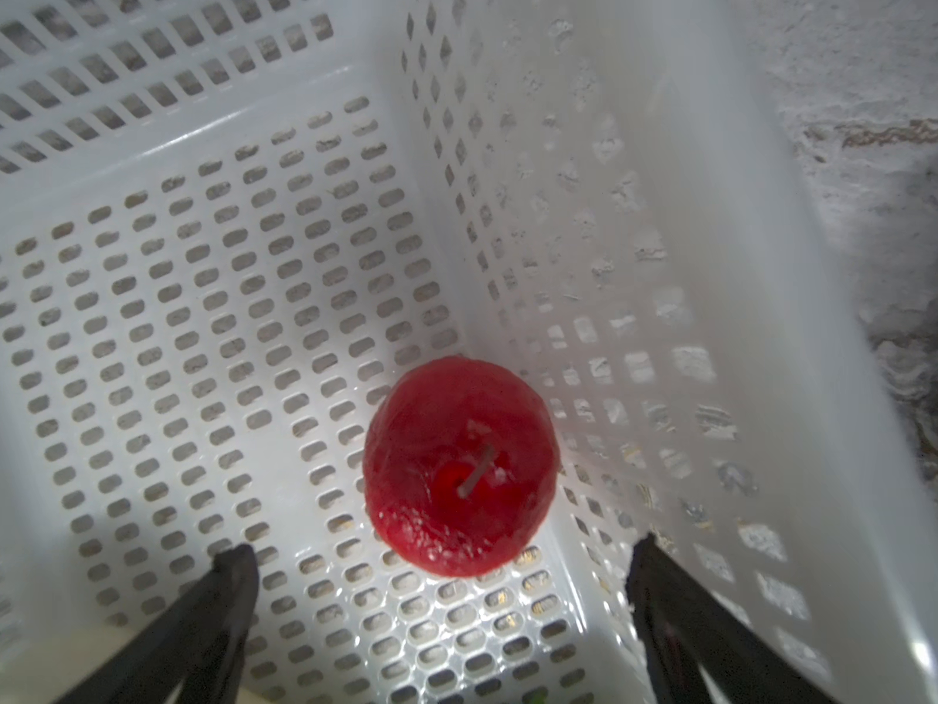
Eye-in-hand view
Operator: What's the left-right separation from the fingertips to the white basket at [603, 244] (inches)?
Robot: 1.4 in right
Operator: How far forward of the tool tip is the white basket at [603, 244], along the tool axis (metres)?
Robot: 0.020 m
